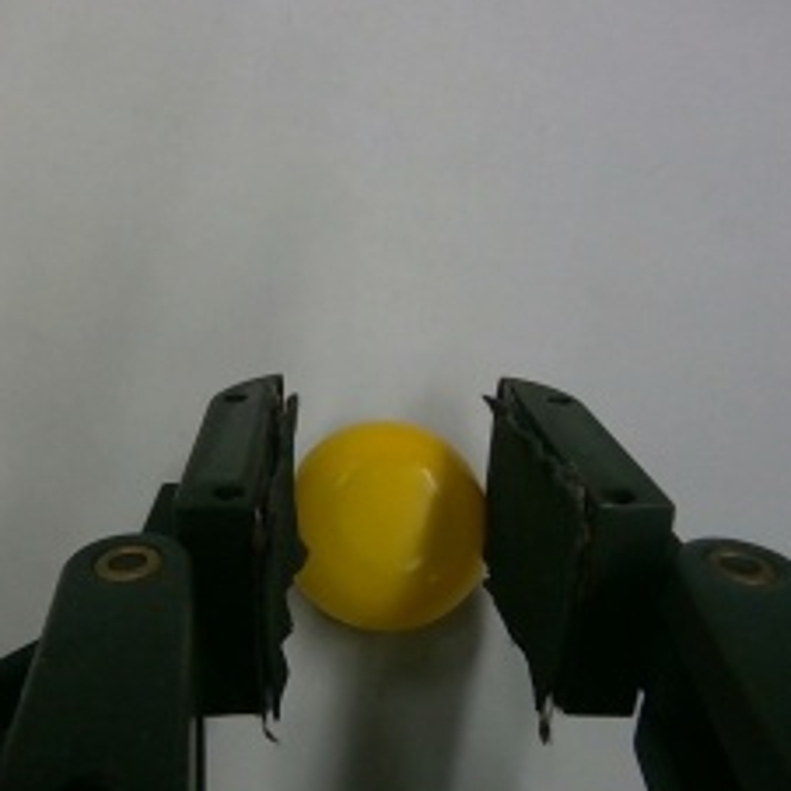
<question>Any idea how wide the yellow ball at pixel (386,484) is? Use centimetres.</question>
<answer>2.1 centimeters</answer>
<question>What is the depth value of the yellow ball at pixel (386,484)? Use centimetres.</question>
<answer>8.9 centimeters</answer>
